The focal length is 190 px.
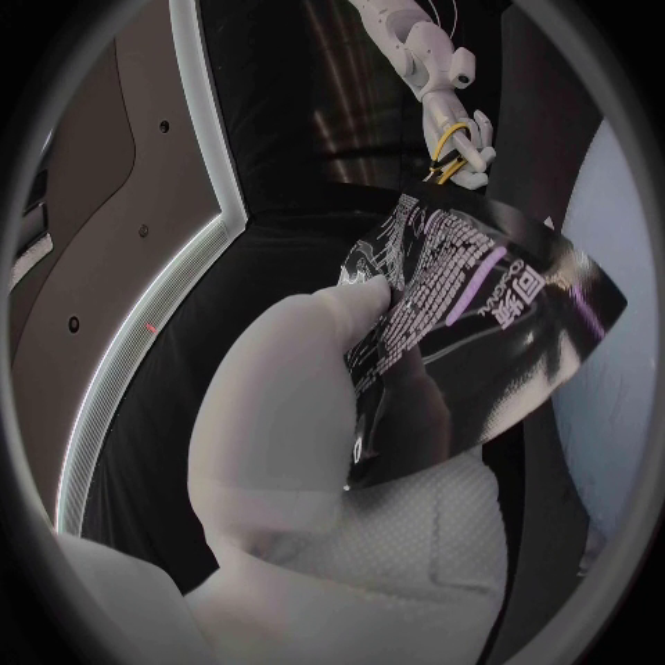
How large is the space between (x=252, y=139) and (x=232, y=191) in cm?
36.8

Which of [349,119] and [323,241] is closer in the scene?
[349,119]

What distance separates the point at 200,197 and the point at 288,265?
2.515 feet

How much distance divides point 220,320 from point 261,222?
2.600 ft

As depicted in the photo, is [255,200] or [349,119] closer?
[349,119]

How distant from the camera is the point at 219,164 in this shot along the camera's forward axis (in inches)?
37.54

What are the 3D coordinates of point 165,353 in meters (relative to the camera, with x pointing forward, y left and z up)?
(0.800, 0.943, -0.096)

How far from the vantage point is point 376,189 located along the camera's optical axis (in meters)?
0.948

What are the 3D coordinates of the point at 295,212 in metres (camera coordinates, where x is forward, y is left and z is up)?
(1.227, 0.277, 0.684)

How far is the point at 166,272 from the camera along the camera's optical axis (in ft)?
2.827

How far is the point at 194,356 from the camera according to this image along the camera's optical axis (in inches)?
30.55

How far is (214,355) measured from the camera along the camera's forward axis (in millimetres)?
768

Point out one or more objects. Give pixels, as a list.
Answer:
- packet (466, 326)

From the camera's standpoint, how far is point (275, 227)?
50.23 inches

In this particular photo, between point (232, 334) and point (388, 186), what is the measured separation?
1032mm

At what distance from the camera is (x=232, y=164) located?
101.6 cm

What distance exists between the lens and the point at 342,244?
1037mm
